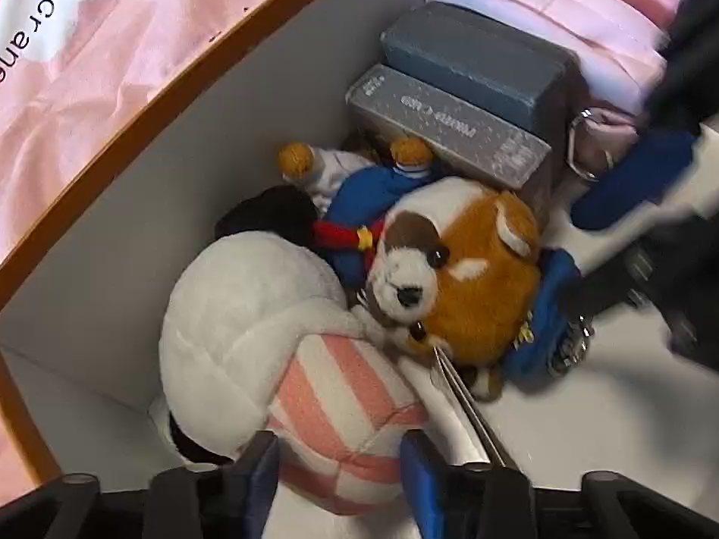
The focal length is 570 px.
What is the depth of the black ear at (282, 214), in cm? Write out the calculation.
True size ≈ 3.3 cm
Edges: (231, 210), (316, 217)
Apparent size = √((316 − 231)² + (217 − 210)²) = 85 px
Depth = focal length × true size / apparent size = 570 × 3.3 / 85 = 22.1 cm
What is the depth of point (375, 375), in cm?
16.9
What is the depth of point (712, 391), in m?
0.189
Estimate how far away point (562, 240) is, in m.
0.234
